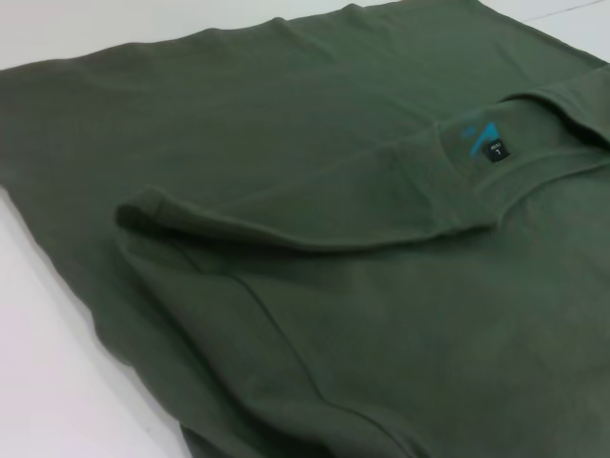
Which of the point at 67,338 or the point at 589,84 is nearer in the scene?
the point at 67,338

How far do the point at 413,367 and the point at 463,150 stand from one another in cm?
18.9

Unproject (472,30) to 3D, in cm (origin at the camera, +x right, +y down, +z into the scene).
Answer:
(16.4, -19.1, 55.2)

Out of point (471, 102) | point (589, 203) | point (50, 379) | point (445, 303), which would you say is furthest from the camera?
point (471, 102)

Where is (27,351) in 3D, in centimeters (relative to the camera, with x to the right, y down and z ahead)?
(-10.9, 4.8, 23.5)

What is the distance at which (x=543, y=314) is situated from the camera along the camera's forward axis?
0.287 meters

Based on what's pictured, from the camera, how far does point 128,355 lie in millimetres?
237

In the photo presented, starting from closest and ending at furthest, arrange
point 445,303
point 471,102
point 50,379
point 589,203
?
point 50,379, point 445,303, point 589,203, point 471,102

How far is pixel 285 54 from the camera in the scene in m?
0.460

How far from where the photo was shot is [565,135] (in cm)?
42.7

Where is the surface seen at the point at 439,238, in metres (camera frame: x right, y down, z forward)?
(0.078, 0.003, 0.321)

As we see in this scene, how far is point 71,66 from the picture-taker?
15.56 inches

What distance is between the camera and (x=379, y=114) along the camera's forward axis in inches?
16.25

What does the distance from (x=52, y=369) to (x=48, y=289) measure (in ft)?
0.142

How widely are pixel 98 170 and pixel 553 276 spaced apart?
25.3 centimetres

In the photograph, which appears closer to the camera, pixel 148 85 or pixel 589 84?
pixel 148 85

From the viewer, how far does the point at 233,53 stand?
17.61 inches

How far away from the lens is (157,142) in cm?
35.0

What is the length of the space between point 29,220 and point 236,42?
0.790 ft

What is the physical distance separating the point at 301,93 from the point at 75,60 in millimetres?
157

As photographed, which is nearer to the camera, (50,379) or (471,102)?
(50,379)

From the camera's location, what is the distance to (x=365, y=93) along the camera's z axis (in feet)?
1.425

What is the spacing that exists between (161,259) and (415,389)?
0.131 metres
